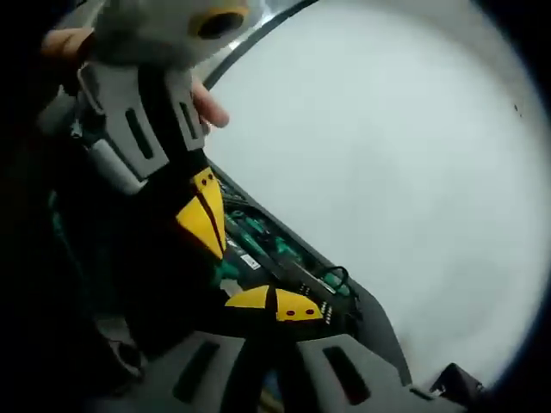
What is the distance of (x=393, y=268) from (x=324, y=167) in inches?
15.93

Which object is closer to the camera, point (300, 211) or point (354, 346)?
point (354, 346)

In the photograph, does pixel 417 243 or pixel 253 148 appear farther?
pixel 253 148

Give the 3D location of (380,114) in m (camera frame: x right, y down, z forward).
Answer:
(0.379, -0.326, 0.510)

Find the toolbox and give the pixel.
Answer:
(380, 331)

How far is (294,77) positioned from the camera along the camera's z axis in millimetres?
646

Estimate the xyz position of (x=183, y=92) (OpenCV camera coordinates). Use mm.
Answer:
(-58, -73, 90)

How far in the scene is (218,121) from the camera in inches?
4.99

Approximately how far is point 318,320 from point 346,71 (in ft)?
2.739

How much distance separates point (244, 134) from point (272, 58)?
464mm

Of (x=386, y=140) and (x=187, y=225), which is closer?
(x=187, y=225)

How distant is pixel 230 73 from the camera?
78.4 cm

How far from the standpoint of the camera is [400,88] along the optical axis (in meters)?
0.474

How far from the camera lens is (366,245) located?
1.663 feet

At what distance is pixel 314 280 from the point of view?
242 mm

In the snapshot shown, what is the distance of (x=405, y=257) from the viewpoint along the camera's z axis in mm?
452

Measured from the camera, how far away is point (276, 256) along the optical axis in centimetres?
23.8

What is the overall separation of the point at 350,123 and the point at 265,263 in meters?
0.571
